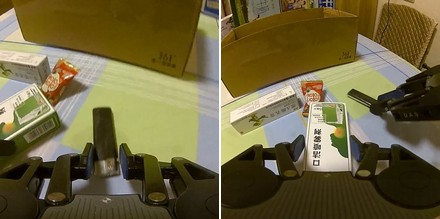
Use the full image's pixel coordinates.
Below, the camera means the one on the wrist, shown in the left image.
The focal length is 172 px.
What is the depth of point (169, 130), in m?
0.189
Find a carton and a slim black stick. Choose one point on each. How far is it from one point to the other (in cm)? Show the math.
Carton: at (15, 117), depth ~ 16.6 cm
Slim black stick: at (104, 131), depth ~ 17.7 cm
Difference across the image ~ 9.6 cm
Depth difference = 17.7 - 16.6 = 1.1 cm
Distance = sqrt(difference across the image**2 + depth difference**2) = sqrt(9.6**2 + 1.1**2) = 9.7 cm
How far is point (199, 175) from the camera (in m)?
0.072
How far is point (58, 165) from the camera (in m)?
0.083
